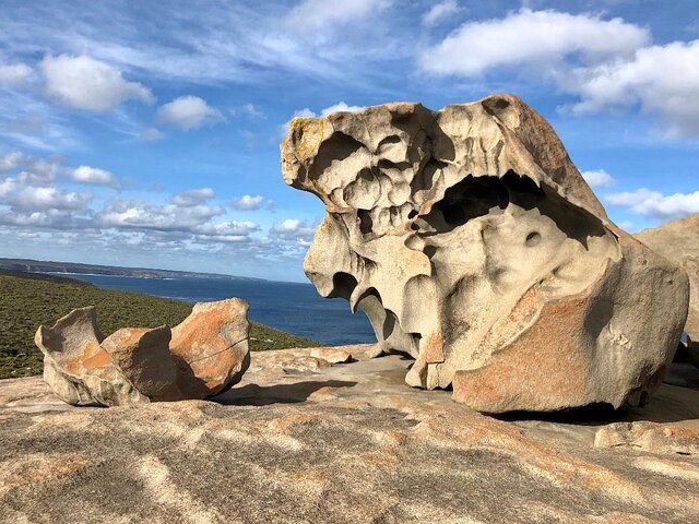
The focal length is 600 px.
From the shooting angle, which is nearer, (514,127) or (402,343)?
(514,127)

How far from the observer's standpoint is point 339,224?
12.4 m

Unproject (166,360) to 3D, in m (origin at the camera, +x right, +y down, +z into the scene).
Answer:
(-2.62, 1.42, 8.69)

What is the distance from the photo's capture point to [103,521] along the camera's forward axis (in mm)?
4258

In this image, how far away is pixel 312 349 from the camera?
1617 centimetres

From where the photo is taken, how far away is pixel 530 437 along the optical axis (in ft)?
23.2

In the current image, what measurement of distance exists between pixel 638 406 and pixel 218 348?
6.79 metres

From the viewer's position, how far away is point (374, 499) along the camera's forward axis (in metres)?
4.68

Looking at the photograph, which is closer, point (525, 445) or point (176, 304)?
point (525, 445)

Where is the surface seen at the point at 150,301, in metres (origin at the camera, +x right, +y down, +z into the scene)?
(-17.58, 3.51, 53.45)

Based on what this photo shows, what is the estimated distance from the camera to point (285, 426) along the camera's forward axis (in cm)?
649

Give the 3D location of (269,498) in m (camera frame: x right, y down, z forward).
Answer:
(-0.62, 1.82, 4.64)

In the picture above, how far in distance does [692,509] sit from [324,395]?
5978 millimetres

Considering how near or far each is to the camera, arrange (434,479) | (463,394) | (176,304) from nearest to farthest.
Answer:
1. (434,479)
2. (463,394)
3. (176,304)

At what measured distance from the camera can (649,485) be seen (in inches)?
212

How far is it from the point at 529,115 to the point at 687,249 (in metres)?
4.79

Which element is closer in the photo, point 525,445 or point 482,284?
point 525,445

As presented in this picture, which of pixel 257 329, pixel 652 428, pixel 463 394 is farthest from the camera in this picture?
pixel 257 329

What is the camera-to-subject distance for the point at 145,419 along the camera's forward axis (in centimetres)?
682

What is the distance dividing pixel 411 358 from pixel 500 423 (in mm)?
5978

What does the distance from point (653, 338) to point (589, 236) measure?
5.98 feet

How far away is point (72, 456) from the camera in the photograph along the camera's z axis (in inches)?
215

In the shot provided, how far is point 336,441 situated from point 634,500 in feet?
9.02
